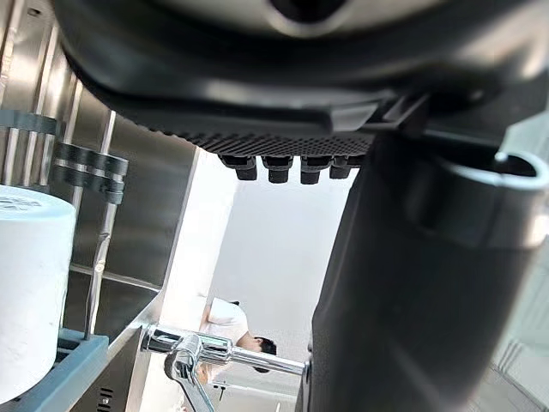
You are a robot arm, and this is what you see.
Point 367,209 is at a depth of 6 cm.
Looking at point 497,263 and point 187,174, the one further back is point 187,174.
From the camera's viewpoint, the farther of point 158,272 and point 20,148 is point 158,272.
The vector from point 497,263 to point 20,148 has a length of 28 cm.
